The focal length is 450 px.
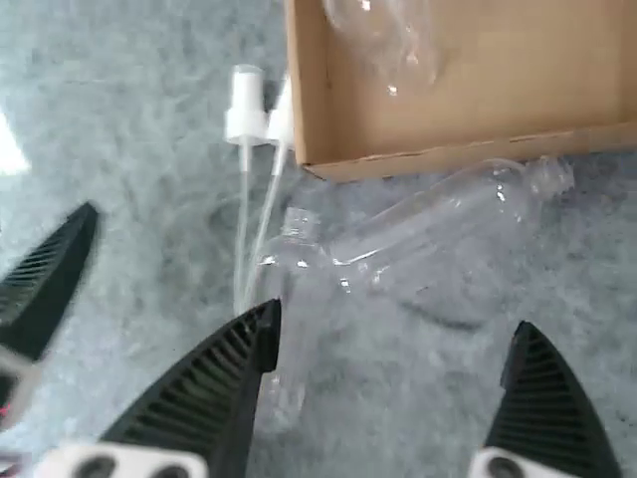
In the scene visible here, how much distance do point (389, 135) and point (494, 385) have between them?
142 millimetres

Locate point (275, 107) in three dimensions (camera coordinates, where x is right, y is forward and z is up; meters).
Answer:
(-0.031, 0.269, 0.080)

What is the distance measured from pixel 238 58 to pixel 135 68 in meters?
0.075

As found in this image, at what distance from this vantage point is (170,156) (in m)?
0.288

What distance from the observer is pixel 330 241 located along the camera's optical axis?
0.256 m

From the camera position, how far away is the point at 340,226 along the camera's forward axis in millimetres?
255

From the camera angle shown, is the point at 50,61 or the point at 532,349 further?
the point at 50,61

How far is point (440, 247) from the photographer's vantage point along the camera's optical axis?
0.777ft

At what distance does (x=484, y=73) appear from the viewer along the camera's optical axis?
0.236 metres

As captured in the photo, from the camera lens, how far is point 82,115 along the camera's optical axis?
0.311 m

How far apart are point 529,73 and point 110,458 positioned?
0.241m

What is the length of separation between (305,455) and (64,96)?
0.949 ft

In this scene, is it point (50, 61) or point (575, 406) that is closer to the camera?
point (575, 406)

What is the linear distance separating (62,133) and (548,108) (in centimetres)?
31.0

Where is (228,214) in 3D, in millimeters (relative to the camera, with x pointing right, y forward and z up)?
(-60, 275, 16)

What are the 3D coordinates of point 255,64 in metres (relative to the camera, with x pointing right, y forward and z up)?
(-0.043, 0.273, 0.107)

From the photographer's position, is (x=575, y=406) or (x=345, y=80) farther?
(x=345, y=80)

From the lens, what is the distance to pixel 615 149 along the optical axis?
0.698ft

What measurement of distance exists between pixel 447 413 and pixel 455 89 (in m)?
0.171

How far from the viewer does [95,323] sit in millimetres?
305

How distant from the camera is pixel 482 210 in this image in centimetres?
23.1
